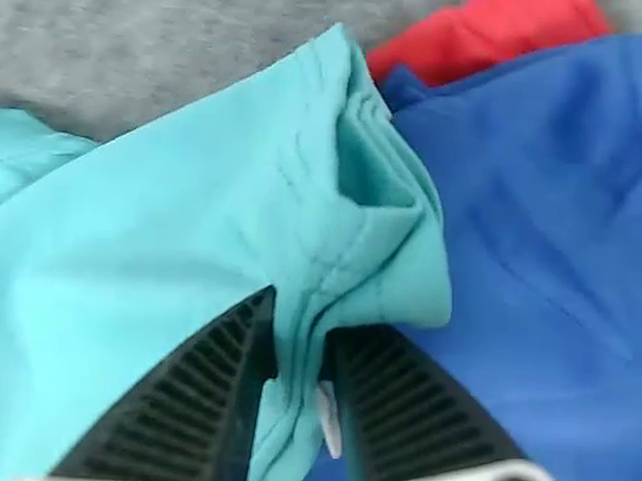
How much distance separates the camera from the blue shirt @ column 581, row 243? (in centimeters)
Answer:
Approx. 19.2 centimeters
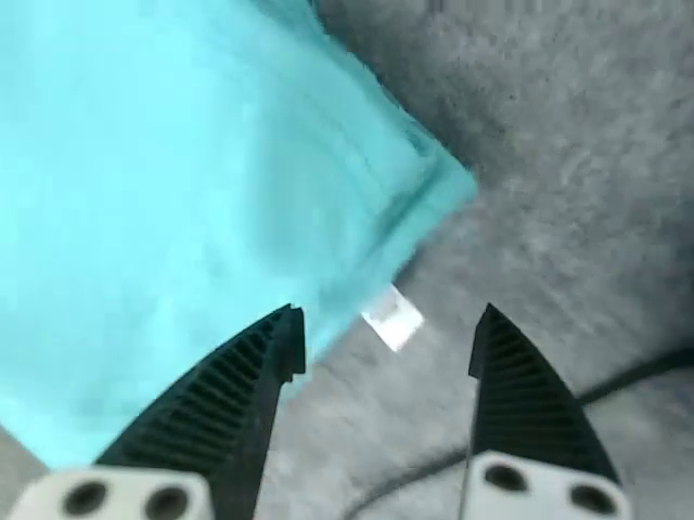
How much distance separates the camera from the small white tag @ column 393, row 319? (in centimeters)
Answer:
Approx. 14.9 centimeters
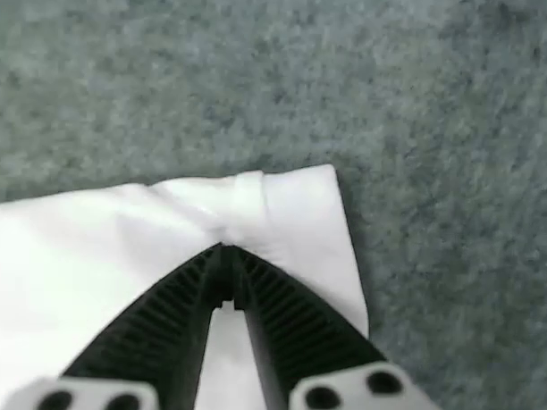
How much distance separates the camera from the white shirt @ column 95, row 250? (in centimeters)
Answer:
Approx. 11.5 centimeters
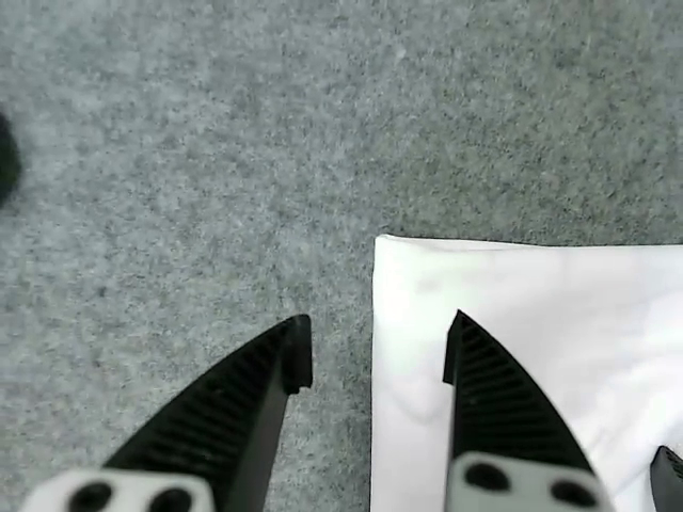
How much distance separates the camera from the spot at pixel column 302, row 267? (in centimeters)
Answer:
Approx. 18.5 centimeters
